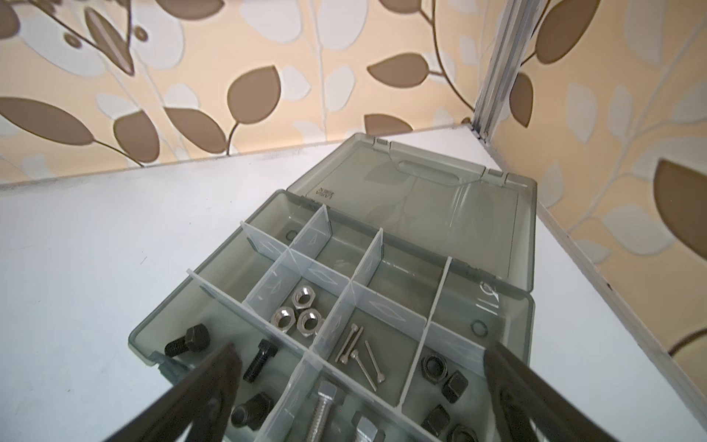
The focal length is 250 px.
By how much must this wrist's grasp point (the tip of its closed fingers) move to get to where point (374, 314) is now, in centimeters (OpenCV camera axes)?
(1.4, 4.3, 15.5)

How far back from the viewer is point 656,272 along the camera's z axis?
27.0 centimetres

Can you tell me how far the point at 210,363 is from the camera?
7.7 centimetres

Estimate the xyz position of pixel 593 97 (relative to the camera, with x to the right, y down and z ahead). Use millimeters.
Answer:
(293, -139, 314)

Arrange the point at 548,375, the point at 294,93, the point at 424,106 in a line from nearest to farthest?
the point at 548,375
the point at 294,93
the point at 424,106

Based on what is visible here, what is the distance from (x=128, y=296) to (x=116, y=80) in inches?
12.07

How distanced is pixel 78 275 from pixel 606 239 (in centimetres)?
66.3

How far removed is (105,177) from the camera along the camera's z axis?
0.424 m

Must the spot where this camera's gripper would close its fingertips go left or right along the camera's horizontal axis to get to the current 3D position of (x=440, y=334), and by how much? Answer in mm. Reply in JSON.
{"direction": "right", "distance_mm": 65}

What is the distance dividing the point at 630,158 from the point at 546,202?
128 millimetres

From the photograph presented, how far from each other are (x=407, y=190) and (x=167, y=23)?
0.395 m

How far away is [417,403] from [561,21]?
0.478 m

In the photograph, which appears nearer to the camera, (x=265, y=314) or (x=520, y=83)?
(x=265, y=314)

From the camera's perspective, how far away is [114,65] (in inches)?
14.12

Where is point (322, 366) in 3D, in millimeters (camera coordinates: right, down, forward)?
(-31, 111, 194)

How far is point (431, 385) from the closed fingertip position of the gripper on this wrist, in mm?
160

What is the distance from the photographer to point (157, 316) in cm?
22.2

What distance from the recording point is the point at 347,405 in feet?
0.676

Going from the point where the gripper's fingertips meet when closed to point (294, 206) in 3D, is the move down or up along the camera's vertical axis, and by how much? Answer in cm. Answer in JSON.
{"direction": "up", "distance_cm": 6.0}

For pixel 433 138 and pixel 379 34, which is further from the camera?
pixel 433 138

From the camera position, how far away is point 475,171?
1.246 ft

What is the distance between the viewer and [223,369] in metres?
0.083

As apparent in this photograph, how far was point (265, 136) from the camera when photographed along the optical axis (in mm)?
466

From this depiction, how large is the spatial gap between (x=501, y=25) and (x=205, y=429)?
0.549 m

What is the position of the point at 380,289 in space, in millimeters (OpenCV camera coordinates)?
(21, 77, 273)

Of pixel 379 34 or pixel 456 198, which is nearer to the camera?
pixel 456 198

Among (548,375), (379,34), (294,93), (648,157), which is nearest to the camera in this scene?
(548,375)
